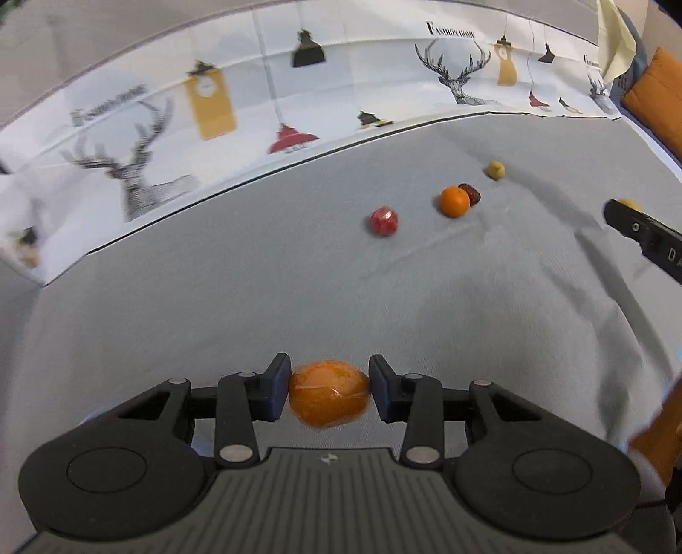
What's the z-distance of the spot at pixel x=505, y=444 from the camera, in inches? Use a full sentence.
The camera sees the spot at pixel x=505, y=444 at a depth of 2.3in.

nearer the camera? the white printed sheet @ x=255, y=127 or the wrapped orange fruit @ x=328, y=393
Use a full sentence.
Measured from the camera, the closer of the white printed sheet @ x=255, y=127 and the wrapped orange fruit @ x=328, y=393 is the wrapped orange fruit.

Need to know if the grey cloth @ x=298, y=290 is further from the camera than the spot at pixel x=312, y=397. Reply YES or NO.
YES

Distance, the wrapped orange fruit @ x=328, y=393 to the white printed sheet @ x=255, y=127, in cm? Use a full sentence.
The distance of the wrapped orange fruit @ x=328, y=393 from the white printed sheet @ x=255, y=127 is about 45.6cm.

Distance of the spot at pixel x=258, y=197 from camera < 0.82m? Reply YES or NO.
YES

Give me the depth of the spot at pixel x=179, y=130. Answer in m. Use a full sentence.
Looking through the camera, the spot at pixel x=179, y=130 is about 0.412m away.

